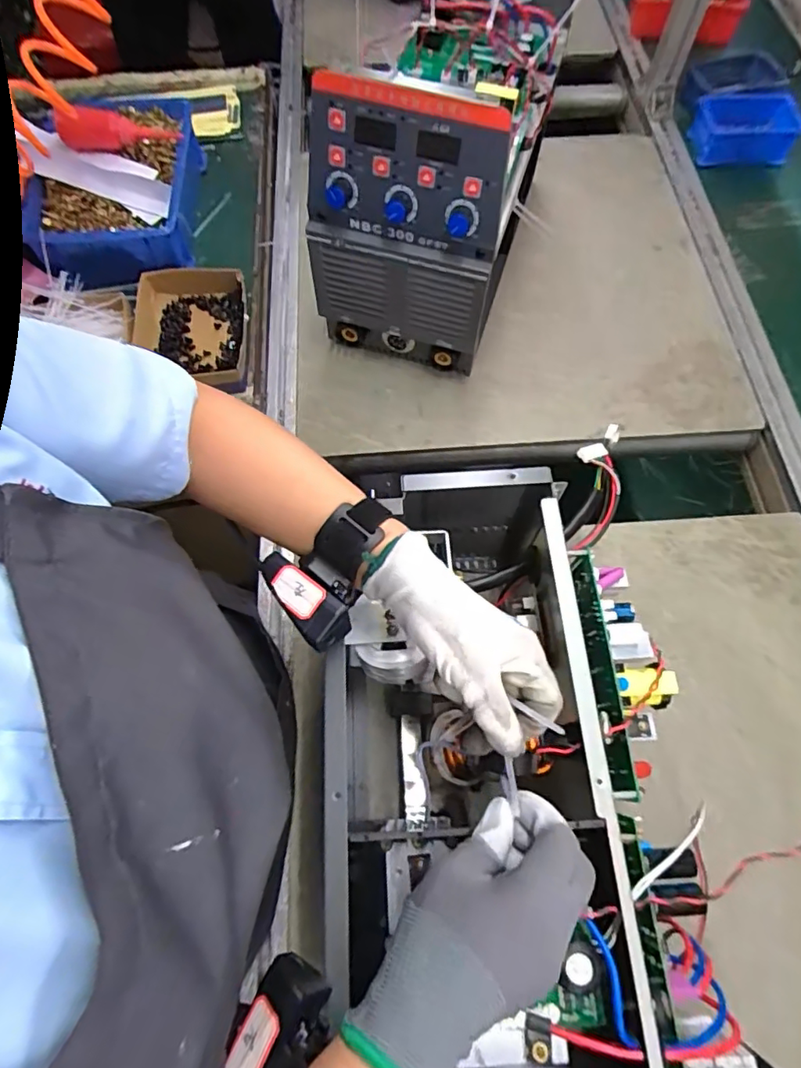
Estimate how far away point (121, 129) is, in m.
0.721
